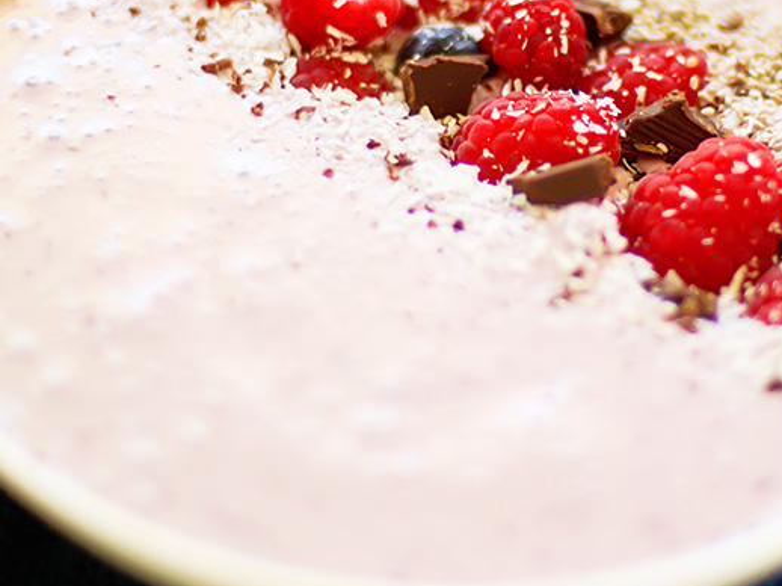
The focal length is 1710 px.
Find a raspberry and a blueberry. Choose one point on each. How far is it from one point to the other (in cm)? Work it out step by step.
Raspberry: pixel (711, 213), depth ≈ 21.5 cm
Blueberry: pixel (438, 44), depth ≈ 24.1 cm
Gap across the image ≈ 4.2 cm
Depth gap = 24.1 − 21.5 = 2.6 cm
Distance = √(gap across the image² + depth gap²) = √(4.2² + 2.6²) = 4.9 cm
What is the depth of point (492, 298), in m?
0.21
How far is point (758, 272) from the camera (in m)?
0.22
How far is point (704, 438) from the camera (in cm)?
19.6
